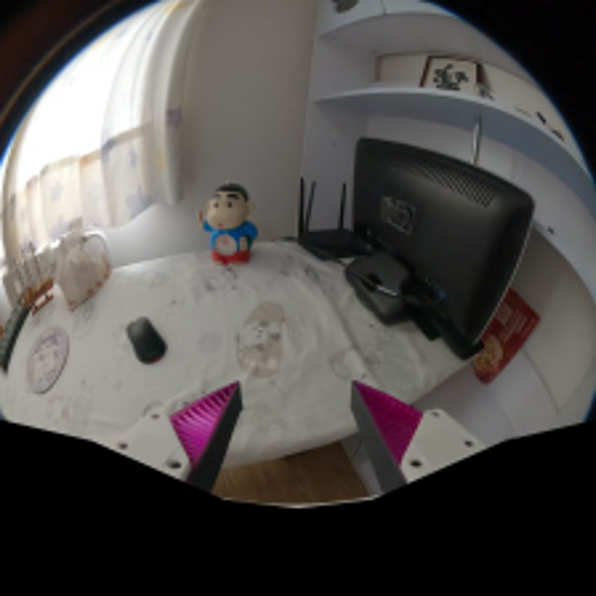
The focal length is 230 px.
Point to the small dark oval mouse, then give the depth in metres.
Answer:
[147,339], 0.380 metres

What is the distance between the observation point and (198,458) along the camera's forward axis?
2.70 inches

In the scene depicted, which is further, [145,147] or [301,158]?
[301,158]

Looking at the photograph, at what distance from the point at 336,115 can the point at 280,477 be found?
1663 mm

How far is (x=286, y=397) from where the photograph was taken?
1.171 feet

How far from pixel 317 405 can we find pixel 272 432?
87 mm

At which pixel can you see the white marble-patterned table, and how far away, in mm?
[187, 360], 385 mm

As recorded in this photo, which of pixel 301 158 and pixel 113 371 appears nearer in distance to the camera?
pixel 113 371

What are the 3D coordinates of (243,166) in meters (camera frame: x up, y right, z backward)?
(0.508, -0.213, -0.786)

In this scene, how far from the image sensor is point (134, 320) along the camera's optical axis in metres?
0.418

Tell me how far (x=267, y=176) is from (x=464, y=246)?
0.772 m

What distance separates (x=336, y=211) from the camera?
0.996m

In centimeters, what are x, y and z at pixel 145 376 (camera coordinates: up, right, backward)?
(-14.5, -27.9, -33.6)

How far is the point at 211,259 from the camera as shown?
657 mm

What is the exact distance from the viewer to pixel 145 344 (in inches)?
14.59

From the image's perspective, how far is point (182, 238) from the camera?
869 mm

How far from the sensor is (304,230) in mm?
763

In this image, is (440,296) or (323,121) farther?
(323,121)

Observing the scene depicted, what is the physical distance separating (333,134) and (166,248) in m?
0.842
